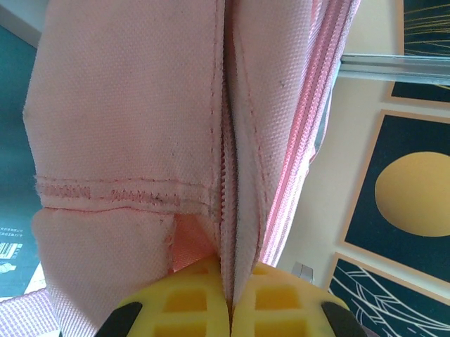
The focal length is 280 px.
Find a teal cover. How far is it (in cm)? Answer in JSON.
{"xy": [14, 105], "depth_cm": 15.7}
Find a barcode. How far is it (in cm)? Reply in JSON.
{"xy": [10, 250], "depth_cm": 17.3}
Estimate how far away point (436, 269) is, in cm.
55.9
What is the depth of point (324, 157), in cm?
68.8
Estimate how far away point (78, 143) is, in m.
0.094
